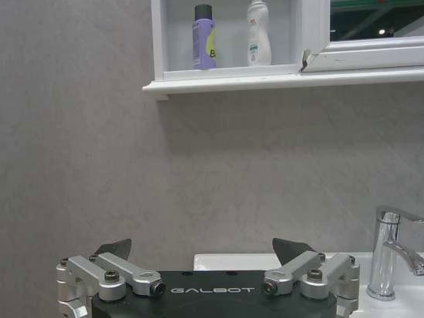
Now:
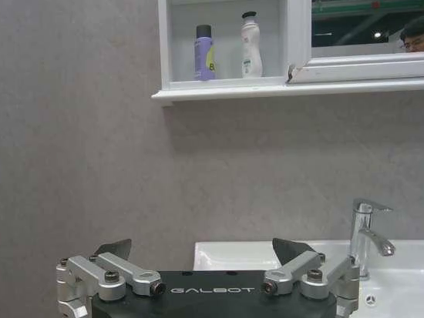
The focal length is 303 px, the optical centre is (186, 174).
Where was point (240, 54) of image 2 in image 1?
[245, 39]
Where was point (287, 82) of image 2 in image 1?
[300, 71]
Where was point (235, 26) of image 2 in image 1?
[239, 8]
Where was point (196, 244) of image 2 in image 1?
[196, 256]
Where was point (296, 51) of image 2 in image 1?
[311, 34]
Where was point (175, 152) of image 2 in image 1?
[171, 152]
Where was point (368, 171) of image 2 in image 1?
[393, 174]
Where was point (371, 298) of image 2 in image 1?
out of view
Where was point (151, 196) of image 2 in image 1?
[144, 202]
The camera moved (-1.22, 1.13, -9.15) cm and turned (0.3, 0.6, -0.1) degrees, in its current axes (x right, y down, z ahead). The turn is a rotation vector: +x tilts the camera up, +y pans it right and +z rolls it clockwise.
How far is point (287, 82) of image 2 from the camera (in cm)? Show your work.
In image 1: (300, 71)
Lens distortion: small
Without the rotation = (300, 71) rotated by (-0.3, -0.6, 0.1) degrees = (296, 73)
Disparity in x = 296 - 287 = 9 px, too small to triangulate
Depth by eye: about 63.1 cm
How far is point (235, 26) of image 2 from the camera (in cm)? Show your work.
In image 1: (239, 8)
Lens distortion: small
Without the rotation = (239, 8) rotated by (-0.3, -0.6, 0.1) degrees = (236, 10)
Disparity in y = 10 - 26 = -16 px
Pixels from centre = 10 - 174 = -164 px
Depth = (focal length * move down - pixels from centre * move ahead) / disparity = (303 * 1.13 - (-164) * (-9.15)) / (-16) = (342.39 - 1500.6) / (-16) = -1158.21 / (-16) = 72.4 cm
